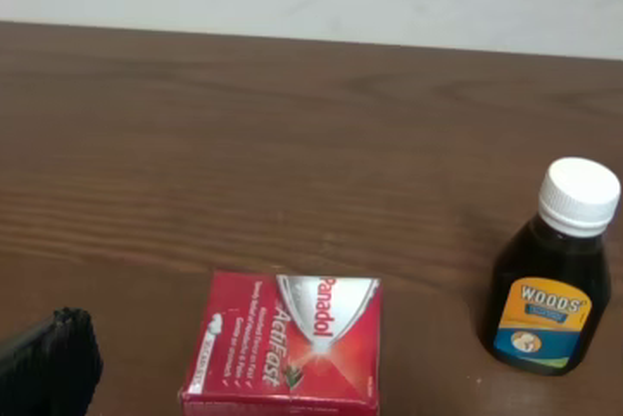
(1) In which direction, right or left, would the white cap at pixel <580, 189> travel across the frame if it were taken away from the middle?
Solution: right
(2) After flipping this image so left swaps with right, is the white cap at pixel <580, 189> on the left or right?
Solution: left
